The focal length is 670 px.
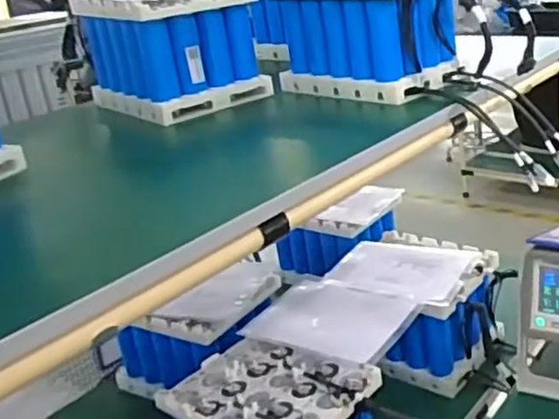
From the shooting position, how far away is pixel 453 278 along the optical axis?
1.029 m

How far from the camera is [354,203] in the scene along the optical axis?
53.47 inches

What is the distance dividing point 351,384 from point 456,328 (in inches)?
9.28

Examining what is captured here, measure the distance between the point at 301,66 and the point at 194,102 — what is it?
0.514 ft

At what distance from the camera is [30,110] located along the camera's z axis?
1.476m

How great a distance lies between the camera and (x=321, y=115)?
957mm

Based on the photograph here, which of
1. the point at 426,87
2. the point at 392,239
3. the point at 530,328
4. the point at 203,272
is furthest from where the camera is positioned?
the point at 392,239

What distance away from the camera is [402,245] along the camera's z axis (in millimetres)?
1154

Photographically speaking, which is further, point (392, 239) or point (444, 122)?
point (392, 239)

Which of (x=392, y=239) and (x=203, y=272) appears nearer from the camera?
(x=203, y=272)

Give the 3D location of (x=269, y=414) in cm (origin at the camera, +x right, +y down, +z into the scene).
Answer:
(-0.2, 24.6, 87.7)

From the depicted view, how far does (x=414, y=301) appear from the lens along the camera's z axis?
3.271 feet

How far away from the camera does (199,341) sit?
106.3 centimetres

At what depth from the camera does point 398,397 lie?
1035 mm

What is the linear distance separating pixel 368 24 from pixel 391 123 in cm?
13.6

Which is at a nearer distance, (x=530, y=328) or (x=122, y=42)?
(x=530, y=328)

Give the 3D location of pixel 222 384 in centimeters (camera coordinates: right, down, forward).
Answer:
(-6.1, 22.3, 94.8)

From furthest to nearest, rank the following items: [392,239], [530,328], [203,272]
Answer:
[392,239] → [530,328] → [203,272]

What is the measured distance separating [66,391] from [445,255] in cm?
94.9

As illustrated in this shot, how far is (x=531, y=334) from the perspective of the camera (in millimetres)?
760

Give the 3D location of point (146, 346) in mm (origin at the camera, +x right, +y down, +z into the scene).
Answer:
(-188, 204, 1141)

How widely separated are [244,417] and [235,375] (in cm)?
8.4

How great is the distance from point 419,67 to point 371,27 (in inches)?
3.33
